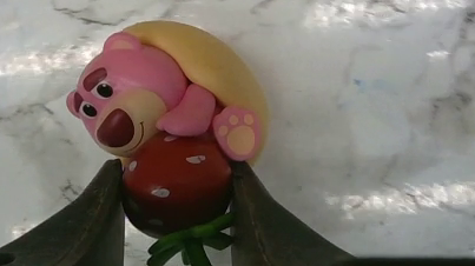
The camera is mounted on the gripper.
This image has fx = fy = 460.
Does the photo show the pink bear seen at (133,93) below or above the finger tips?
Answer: In the photo, the pink bear seen at (133,93) is above the finger tips.
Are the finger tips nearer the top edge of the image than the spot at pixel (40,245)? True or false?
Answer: True.
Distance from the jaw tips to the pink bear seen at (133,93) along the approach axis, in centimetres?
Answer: The pink bear seen at (133,93) is 0.6 cm ahead.
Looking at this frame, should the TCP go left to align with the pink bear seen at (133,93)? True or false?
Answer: True
